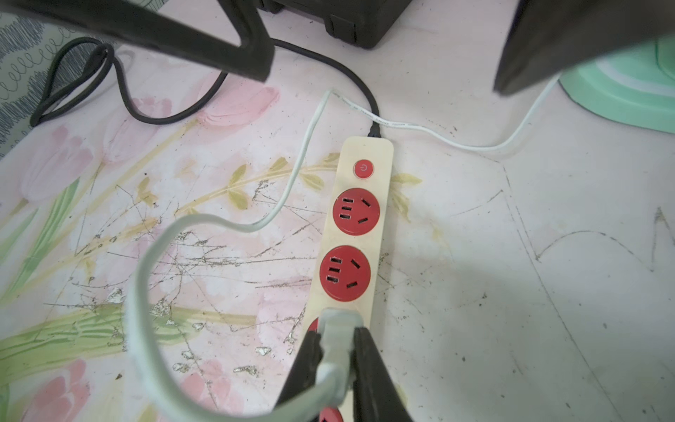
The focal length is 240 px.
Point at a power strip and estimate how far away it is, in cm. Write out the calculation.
Pixel: (345, 273)
Opposite edges: (323, 232), (381, 241)
Apparent span = sqrt((381 - 323)^2 + (241 - 232)^2) = 59 px
Actual span ≈ 4.8 cm
Distance from the camera = focal length * actual span / apparent span = 240 * 4.8 / 59 = 19.5 cm
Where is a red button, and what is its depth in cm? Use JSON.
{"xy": [364, 166], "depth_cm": 21.5}
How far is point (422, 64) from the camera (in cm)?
28.1
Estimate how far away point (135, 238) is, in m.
0.255
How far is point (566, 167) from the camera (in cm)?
20.9
